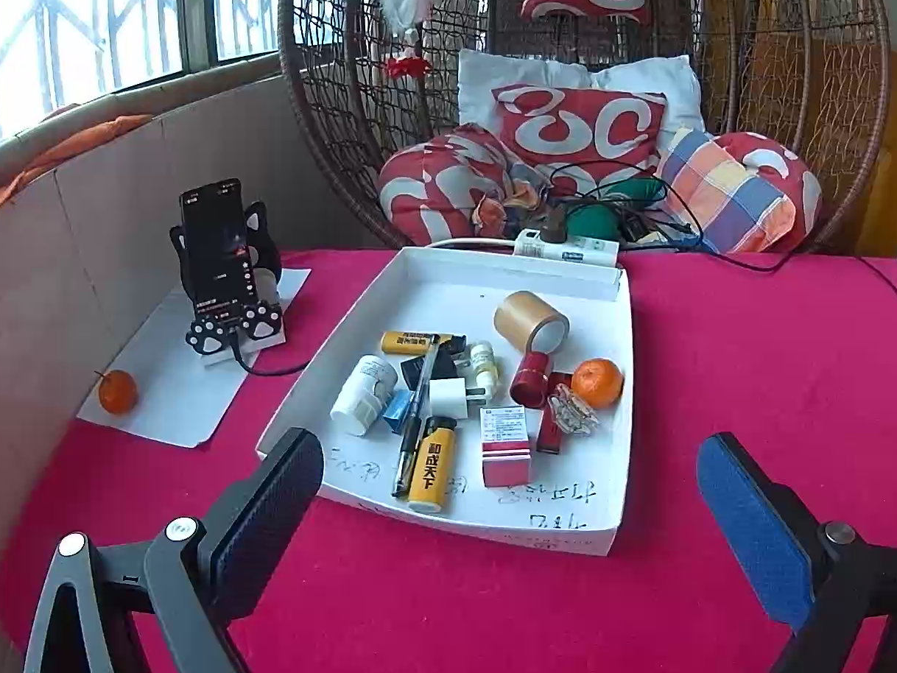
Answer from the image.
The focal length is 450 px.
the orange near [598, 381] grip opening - 4 centimetres
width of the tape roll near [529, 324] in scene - 7 centimetres
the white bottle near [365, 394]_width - 4 centimetres
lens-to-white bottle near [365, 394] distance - 34 centimetres
